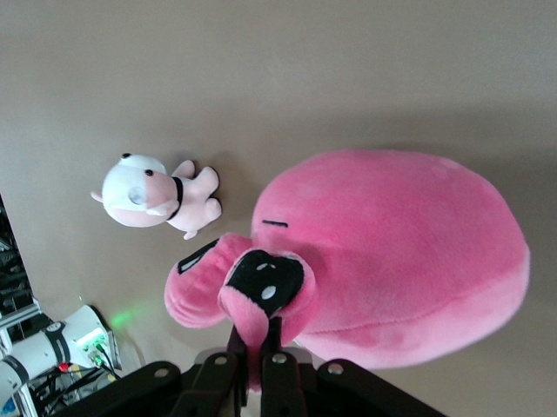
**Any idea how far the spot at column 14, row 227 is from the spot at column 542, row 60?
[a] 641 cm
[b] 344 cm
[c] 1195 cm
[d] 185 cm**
d

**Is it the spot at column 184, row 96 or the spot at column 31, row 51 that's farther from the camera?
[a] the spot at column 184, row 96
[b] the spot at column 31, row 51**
b

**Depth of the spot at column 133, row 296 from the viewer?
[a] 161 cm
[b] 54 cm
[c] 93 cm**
c

